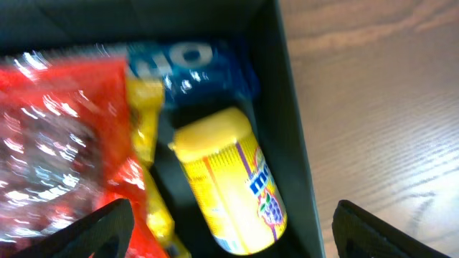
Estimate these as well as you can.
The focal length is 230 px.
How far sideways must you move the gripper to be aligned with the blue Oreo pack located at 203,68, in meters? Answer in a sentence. Centering the tool tip on the blue Oreo pack located at 203,68 calls for a sideways translation of 0.018 meters left.
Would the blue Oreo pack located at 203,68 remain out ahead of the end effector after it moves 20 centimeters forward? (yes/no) No
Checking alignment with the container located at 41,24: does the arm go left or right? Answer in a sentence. To bring the tool in line with the container located at 41,24, nudge it left.
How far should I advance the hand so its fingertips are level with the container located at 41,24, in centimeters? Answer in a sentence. Only counting the approach direction, the container located at 41,24 is forward of the fingertip plane by 5.5 centimeters.
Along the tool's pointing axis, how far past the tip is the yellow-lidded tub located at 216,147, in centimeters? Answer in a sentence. In the gripper's forward direction, the gap from the tips to the yellow-lidded tub located at 216,147 measures 5.1 centimeters.
